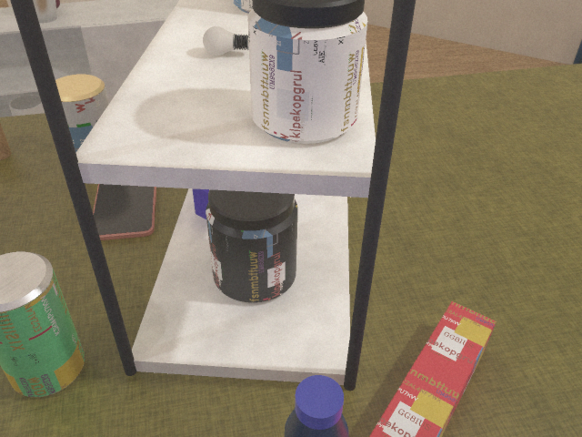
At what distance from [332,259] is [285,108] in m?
0.274

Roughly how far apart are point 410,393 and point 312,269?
0.183 metres

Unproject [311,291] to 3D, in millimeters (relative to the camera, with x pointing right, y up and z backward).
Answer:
(21, -76, -566)

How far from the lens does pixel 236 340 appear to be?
20.32 inches

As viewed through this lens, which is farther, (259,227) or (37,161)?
(37,161)

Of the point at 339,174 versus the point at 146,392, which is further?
the point at 146,392

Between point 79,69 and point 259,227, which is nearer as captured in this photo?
point 259,227

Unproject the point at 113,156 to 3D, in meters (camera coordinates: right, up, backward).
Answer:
(-0.119, 0.042, -0.366)

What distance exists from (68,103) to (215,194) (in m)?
0.304

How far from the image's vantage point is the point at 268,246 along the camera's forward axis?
0.501 meters

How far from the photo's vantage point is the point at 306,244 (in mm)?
621

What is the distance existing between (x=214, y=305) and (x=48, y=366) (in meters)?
0.159

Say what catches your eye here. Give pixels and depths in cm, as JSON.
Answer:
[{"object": "phone", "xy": [125, 211], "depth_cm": 67.5}, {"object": "can", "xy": [35, 328], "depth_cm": 43.3}, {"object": "jar", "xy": [252, 243], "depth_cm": 49.4}, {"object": "bulb", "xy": [224, 41], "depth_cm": 47.8}]

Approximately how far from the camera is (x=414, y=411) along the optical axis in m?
0.436

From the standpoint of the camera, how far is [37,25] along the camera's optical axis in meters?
0.300

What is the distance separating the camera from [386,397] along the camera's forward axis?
491 mm

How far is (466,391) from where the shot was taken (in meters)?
0.496

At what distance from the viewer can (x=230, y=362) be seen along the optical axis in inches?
19.58
